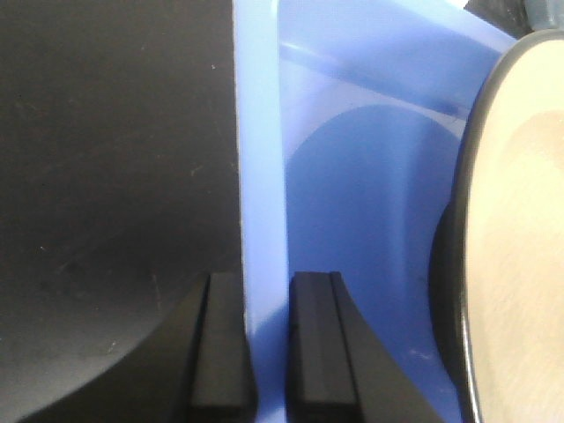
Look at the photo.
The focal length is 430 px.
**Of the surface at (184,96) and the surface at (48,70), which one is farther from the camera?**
Farther: the surface at (184,96)

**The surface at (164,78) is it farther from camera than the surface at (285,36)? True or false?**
true

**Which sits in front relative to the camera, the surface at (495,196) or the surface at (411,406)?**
Going with the surface at (411,406).

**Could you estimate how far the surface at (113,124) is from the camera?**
0.339 metres from the camera.

